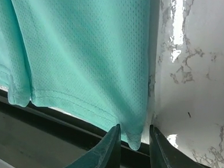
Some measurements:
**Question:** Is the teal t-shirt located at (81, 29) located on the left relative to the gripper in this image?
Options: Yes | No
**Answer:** Yes

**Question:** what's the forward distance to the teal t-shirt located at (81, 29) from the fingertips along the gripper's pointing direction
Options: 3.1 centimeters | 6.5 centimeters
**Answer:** 3.1 centimeters

